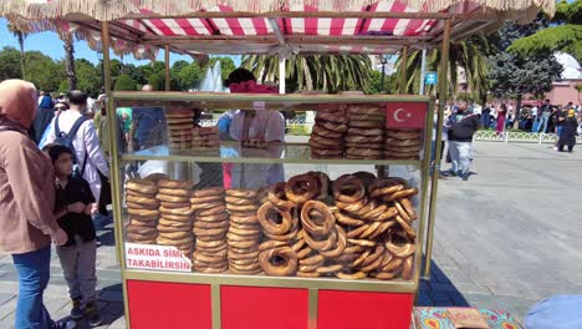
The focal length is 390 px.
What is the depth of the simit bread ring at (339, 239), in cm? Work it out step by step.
Edge pixels: (342, 227), (324, 256)
Actual size ≈ 20.0 cm
Size in pixels = √((342 − 324)² + (256 − 227)²) = 34 px
Depth = focal length × actual size ÷ size in pixels = 390 × 20.0 ÷ 34 = 229.4 cm
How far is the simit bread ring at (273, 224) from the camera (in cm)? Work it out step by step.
Edge pixels: (256, 217), (291, 217)
Actual size ≈ 21.1 cm
Size in pixels = 291 − 256 = 35 px
Depth = focal length × actual size ÷ size in pixels = 390 × 21.1 ÷ 35 = 235.1 cm
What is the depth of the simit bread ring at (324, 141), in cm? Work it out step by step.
Edge pixels: (309, 139), (343, 144)
Actual size ≈ 20.5 cm
Size in pixels = √((343 − 309)² + (144 − 139)²) = 34 px
Depth = focal length × actual size ÷ size in pixels = 390 × 20.5 ÷ 34 = 235.1 cm
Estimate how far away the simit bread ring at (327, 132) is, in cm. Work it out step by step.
Edge pixels: (311, 129), (343, 134)
Actual size ≈ 19.0 cm
Size in pixels = √((343 − 311)² + (134 − 129)²) = 32 px
Depth = focal length × actual size ÷ size in pixels = 390 × 19.0 ÷ 32 = 231.6 cm
